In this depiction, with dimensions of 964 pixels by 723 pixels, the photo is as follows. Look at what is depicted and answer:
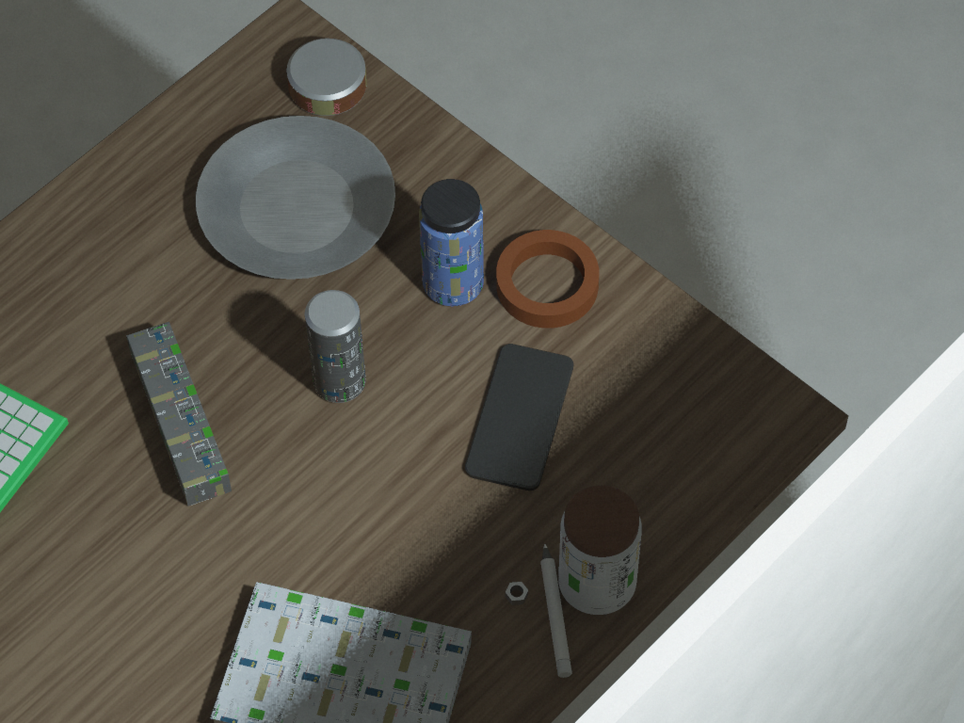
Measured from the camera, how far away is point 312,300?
241.1 centimetres

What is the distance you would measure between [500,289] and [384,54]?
123.8 centimetres

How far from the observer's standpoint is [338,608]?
236.2 cm

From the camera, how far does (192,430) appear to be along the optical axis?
244.9cm

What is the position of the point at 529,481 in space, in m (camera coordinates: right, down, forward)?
(0.047, 0.118, 2.447)

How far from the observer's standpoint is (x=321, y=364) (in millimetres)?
2445

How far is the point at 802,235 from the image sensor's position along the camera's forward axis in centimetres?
353.6

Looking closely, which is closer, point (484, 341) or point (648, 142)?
point (484, 341)

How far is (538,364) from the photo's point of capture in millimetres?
2518

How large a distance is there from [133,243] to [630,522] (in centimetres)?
65.7

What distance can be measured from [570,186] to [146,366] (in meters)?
1.216

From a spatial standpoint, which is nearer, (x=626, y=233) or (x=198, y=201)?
(x=198, y=201)

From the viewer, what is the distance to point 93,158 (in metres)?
2.667

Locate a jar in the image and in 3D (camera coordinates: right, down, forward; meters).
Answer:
[599,550], at (0.107, 0.172, 2.268)

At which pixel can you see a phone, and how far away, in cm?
(519, 417), 248.6 cm

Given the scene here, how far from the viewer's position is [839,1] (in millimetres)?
3758

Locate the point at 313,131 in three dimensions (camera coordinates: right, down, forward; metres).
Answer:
(-0.180, -0.246, 2.662)

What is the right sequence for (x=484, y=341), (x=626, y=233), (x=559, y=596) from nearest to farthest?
(x=559, y=596)
(x=484, y=341)
(x=626, y=233)

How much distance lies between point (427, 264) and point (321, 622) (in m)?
0.391
